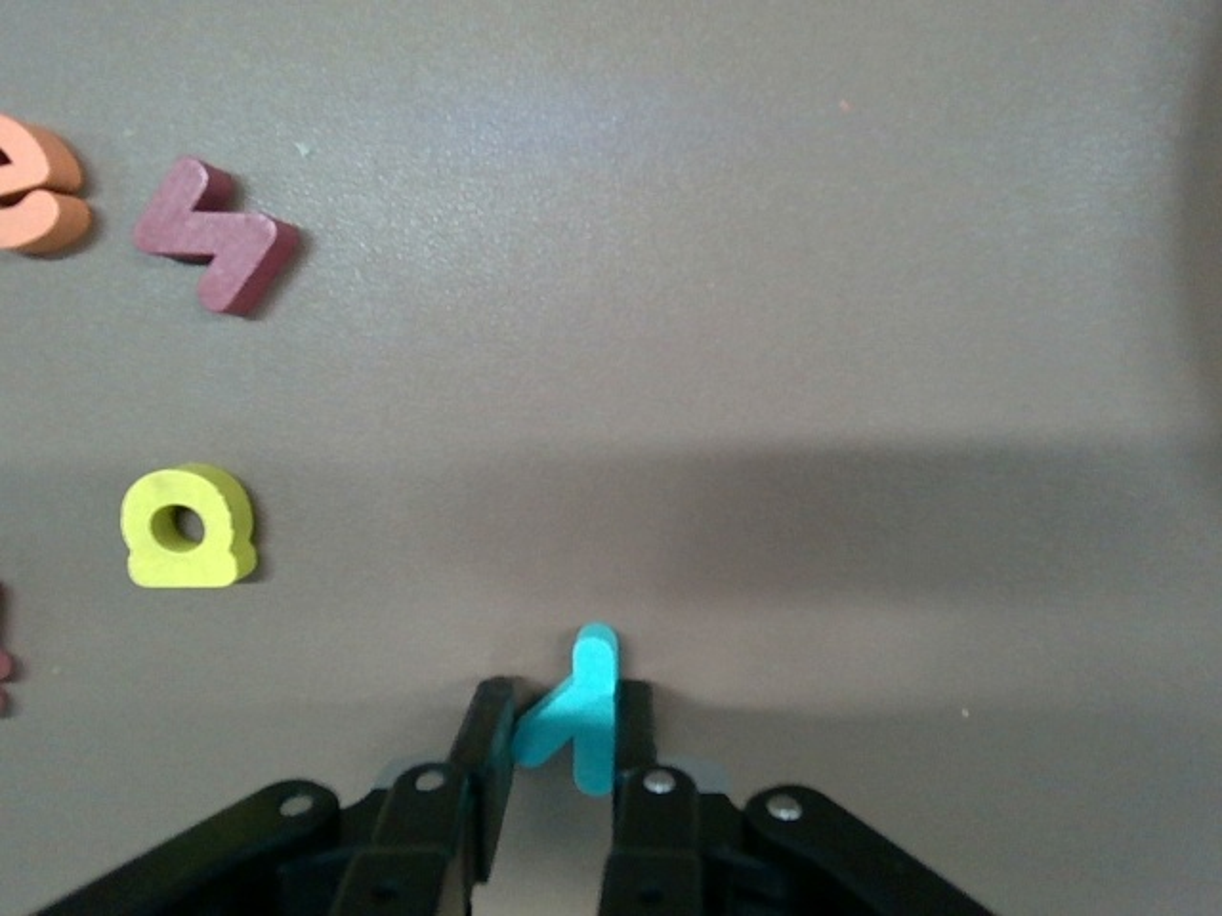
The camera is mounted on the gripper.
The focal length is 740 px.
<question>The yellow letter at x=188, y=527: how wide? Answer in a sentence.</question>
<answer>The span of the yellow letter at x=188, y=527 from edge to edge is 2.7 centimeters.</answer>
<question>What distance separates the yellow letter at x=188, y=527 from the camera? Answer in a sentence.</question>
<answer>Looking through the camera, the yellow letter at x=188, y=527 is about 15.9 centimeters away.</answer>
